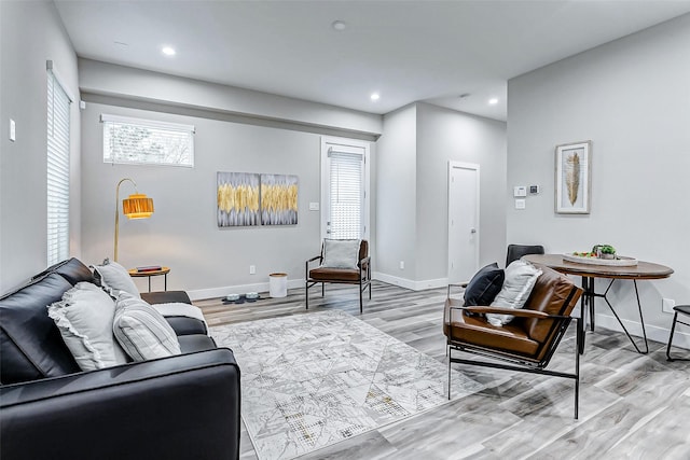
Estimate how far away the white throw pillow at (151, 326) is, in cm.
132.8
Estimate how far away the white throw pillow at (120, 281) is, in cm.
226.4
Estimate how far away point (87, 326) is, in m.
1.26
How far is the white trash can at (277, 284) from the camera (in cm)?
478.5
